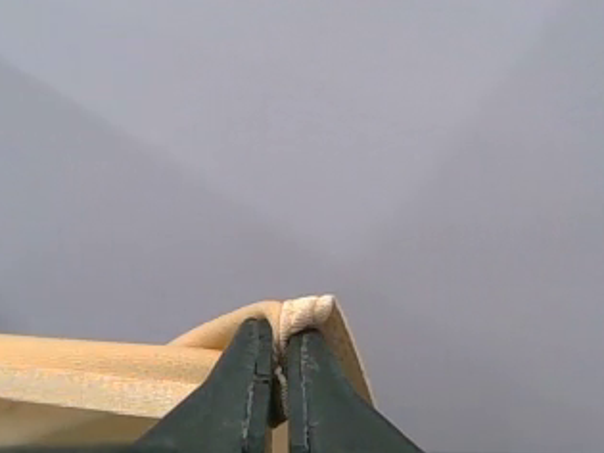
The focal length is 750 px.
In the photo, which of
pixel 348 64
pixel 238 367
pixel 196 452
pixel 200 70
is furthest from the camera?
pixel 200 70

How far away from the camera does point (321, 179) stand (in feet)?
2.678

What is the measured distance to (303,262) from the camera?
0.855m

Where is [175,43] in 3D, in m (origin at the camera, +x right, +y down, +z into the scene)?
(-0.137, -0.198, 0.819)

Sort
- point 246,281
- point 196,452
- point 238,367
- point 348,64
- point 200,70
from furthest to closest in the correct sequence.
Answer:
point 246,281 > point 200,70 > point 348,64 > point 238,367 > point 196,452

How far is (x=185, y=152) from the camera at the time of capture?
2.818 ft

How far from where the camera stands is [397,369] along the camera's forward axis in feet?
2.826

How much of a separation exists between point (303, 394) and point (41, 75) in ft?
2.842

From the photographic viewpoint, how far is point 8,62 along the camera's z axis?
0.896m

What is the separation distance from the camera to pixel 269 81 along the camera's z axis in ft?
2.621

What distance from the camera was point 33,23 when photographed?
868mm

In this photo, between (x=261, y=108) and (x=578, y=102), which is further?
(x=261, y=108)

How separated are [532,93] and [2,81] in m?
0.612

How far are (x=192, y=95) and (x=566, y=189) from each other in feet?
1.332

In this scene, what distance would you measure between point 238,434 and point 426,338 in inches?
30.30

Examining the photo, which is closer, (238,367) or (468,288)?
(238,367)

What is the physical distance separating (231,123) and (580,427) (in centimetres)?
50.6

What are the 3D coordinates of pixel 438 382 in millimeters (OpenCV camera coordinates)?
(155, 178, 851)

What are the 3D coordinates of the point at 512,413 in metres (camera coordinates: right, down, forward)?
(0.236, 0.210, 0.834)

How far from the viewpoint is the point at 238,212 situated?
861 millimetres

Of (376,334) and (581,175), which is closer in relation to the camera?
(581,175)

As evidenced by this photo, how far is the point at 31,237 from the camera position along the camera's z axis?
3.190 ft

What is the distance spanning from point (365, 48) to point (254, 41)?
11.9cm
